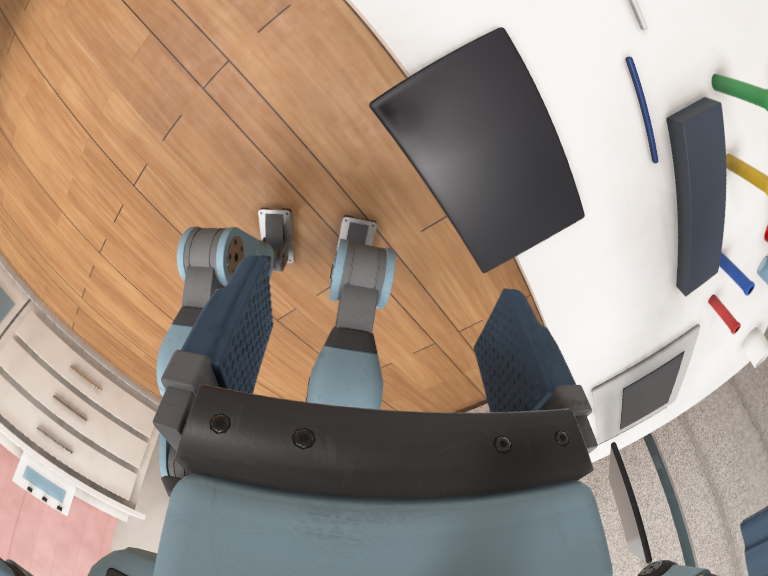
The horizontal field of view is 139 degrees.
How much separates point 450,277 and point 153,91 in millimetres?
1369

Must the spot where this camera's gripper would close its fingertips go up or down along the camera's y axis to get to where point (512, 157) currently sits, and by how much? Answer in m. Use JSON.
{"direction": "up", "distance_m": 0.130}

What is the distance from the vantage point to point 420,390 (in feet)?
5.88

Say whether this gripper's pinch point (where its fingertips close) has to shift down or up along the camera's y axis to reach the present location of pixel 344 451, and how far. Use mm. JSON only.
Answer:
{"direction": "down", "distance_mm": 24}

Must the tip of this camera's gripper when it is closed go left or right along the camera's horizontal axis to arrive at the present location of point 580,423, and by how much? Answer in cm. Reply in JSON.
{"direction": "right", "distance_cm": 5.9}

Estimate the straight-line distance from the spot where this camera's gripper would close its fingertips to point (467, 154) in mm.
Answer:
198

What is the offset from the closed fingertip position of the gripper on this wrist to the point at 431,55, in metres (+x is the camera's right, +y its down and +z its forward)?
(0.040, -0.202, 0.081)

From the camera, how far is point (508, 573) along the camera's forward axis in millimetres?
38

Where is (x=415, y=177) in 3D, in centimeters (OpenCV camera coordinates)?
(10.6, -37.2, 101.7)

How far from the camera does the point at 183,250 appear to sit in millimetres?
557

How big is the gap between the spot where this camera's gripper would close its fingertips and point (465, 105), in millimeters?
205

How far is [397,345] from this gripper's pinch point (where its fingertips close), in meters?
1.43

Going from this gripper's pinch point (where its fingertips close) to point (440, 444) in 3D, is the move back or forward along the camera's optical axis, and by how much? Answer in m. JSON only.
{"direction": "back", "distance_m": 0.071}

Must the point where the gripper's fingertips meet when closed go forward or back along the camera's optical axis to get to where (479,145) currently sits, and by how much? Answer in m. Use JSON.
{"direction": "forward", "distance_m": 0.124}

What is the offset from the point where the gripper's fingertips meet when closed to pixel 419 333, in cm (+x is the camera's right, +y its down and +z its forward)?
(16.9, 20.8, 135.3)

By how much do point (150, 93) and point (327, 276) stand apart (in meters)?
1.02

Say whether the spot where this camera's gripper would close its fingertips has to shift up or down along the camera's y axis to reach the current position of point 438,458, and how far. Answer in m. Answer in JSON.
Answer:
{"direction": "down", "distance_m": 0.026}

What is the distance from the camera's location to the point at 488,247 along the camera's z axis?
0.32 meters

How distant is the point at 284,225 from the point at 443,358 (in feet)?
3.40

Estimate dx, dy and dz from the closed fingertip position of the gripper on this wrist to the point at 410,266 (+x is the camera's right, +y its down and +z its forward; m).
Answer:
(0.105, -0.093, 1.113)
